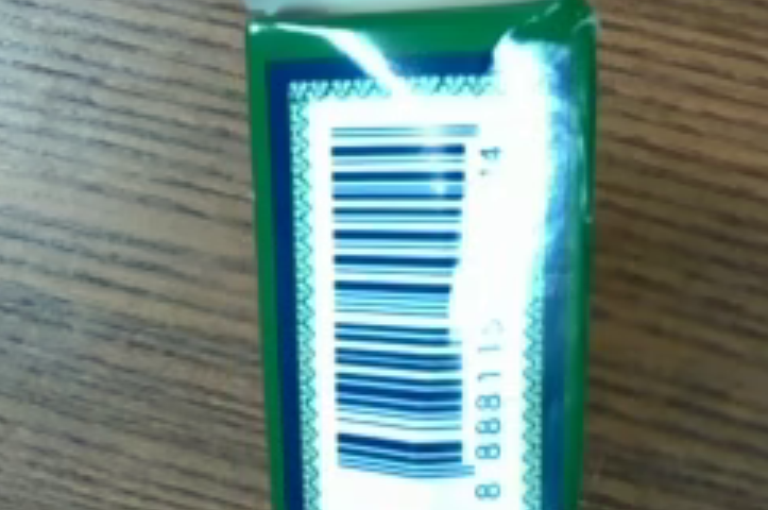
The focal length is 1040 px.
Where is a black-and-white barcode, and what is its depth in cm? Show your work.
Location: (399, 164)
Endpoints: (403, 129), (403, 476)
Span in pixels = 476 - 129 = 347 px
Actual span ≈ 2.3 cm
Distance = focal length · actual span / span in pixels = 1040 · 2.3 / 347 = 6.9 cm
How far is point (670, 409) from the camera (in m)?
0.13
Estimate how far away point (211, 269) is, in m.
0.14
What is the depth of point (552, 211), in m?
0.07
